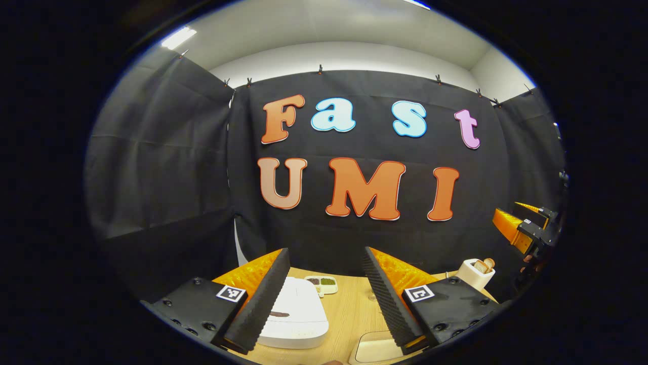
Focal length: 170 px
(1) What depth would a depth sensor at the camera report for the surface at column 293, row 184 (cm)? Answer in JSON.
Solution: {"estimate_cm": 85.2}
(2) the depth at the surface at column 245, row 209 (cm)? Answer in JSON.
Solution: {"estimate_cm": 98.4}
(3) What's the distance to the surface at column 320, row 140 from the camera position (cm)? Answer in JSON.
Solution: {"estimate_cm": 80.1}
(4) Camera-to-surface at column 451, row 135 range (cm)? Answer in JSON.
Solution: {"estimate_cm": 58.9}
